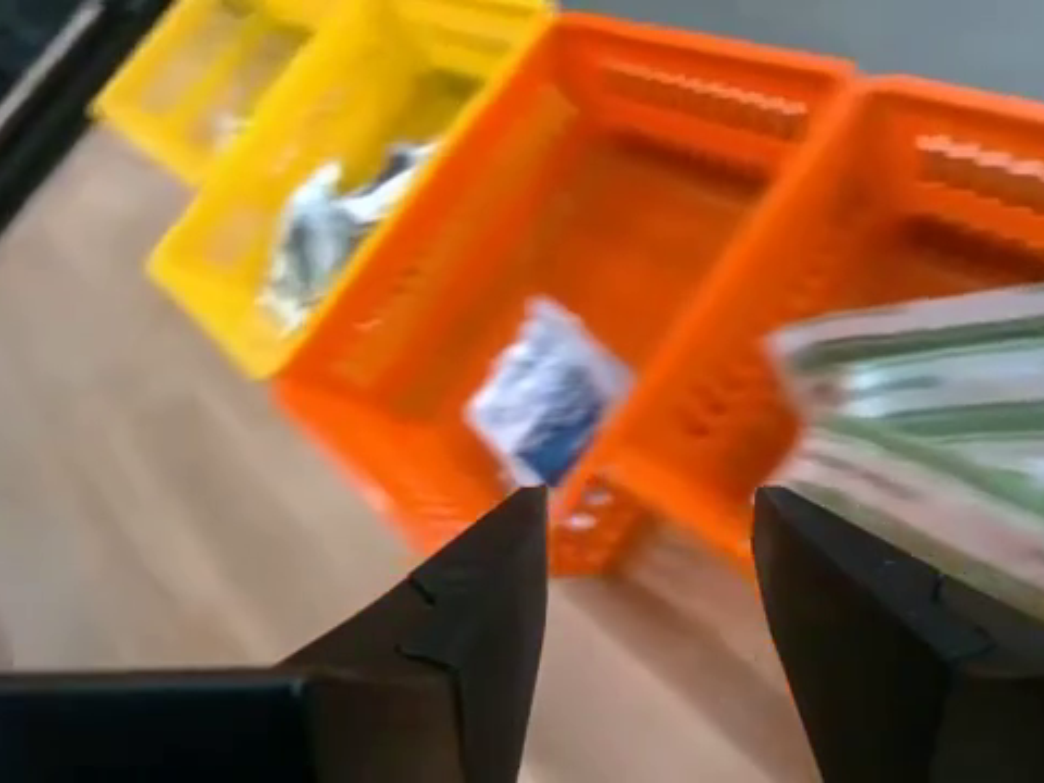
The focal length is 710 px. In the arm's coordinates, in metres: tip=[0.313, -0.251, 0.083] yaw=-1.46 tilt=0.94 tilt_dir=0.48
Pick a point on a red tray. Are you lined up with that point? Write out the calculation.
Red tray: at (951, 255)
Where the gripper would land if lowered vertically: (729, 566)
Offset right in the image: about 0.057 m
Offset up in the image: about 0.086 m
Image right, in the arm's axes = (cos(yaw), sin(yaw)) = (cos(-1.46), sin(-1.46)) = (0.111, -0.994)
Image up, in the arm's axes = (-sin(yaw), cos(yaw)) = (0.994, 0.111)
Move = offset right * image right + offset up * image up = 0.057 * (0.111, -0.994) + 0.086 * (0.994, 0.111) = (0.092, -0.047) m
Goal = tip + move = (0.313, -0.251) + (0.092, -0.047) = (0.405, -0.298) m
Distance to move = sqrt(0.092^2 + (-0.047)^2) = 0.103 m
Lined up (within 0.02 m)? 0.103 >= 0.02, so no
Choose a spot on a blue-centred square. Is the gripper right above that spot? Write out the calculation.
Blue-centred square: at (560, 394)
Where the gripper would land if lowered vertically: (729, 566)
Offset right in the image: about -0.055 m
Offset up in the image: about 0.064 m
Image right, in the arm's axes = (cos(yaw), sin(yaw)) = (cos(-1.46), sin(-1.46)) = (0.111, -0.994)
Image up, in the arm's axes = (-sin(yaw), cos(yaw)) = (0.994, 0.111)
Move = offset right * image right + offset up * image up = -0.055 * (0.111, -0.994) + 0.064 * (0.994, 0.111) = (0.058, 0.062) m
Goal = tip + move = (0.313, -0.251) + (0.058, 0.062) = (0.371, -0.189) m
Distance to move = sqrt(0.058^2 + 0.062^2) = 0.085 m
Lined up (within 0.02 m)? 0.085 >= 0.02, so no
